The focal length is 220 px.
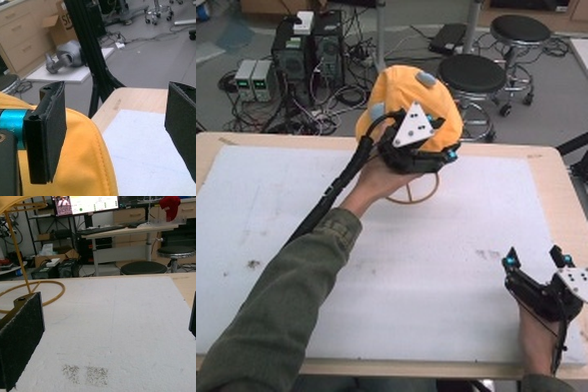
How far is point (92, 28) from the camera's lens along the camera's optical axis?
1.228 m

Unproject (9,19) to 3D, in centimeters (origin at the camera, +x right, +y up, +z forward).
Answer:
(-103.2, 91.4, 251.9)

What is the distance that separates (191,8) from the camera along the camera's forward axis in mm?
2941

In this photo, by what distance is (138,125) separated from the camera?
0.441m

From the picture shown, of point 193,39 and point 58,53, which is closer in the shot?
point 193,39

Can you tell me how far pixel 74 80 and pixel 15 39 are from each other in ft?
3.410

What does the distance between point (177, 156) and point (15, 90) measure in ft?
7.668

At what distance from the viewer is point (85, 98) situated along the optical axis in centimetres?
191.0

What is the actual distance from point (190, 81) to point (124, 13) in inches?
85.36

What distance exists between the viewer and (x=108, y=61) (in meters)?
2.401

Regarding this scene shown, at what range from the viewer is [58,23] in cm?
270.0

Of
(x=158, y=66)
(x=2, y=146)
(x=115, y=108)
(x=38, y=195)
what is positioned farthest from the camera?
(x=158, y=66)

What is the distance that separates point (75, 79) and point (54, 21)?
0.983 metres

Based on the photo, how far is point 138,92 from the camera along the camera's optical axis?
572mm

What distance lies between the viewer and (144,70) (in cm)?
198.9

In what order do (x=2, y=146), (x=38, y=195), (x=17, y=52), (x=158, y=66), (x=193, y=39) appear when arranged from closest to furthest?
(x=2, y=146) → (x=38, y=195) → (x=158, y=66) → (x=193, y=39) → (x=17, y=52)

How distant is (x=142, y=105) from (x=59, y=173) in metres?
0.404

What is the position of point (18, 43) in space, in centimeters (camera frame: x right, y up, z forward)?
(-96.0, 66.5, 263.3)

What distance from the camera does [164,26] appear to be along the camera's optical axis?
2.701 meters

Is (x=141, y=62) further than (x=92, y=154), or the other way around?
(x=141, y=62)

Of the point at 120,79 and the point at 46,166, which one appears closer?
the point at 46,166

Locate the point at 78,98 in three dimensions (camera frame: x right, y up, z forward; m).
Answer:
(-0.170, 0.001, 1.947)
